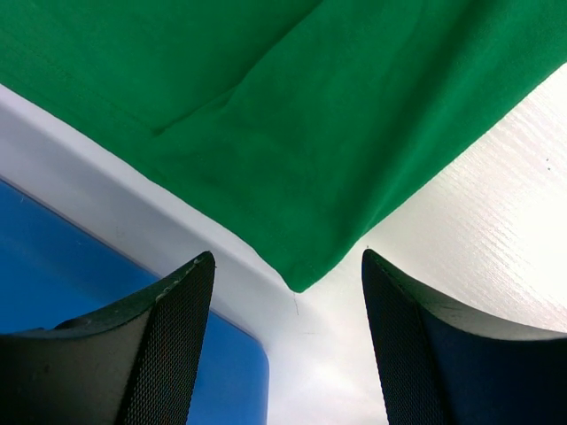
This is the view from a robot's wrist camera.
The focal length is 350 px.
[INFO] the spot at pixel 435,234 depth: 7.4 inches.
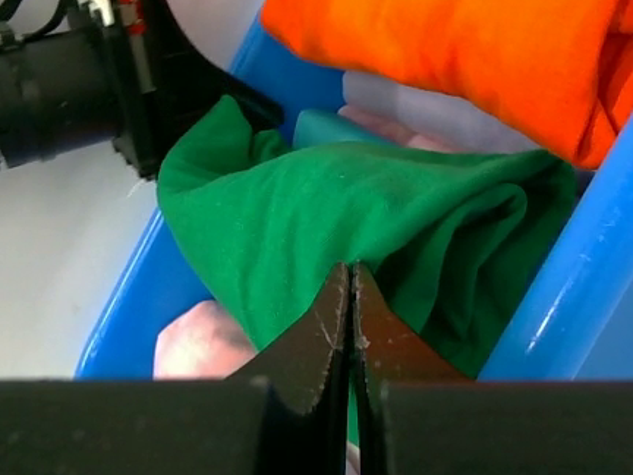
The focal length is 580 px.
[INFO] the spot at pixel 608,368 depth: 5.1 inches.
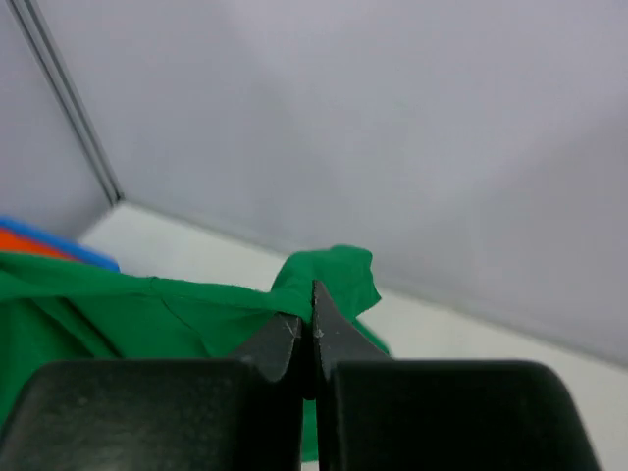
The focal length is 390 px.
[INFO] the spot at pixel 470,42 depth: 16.6 inches.
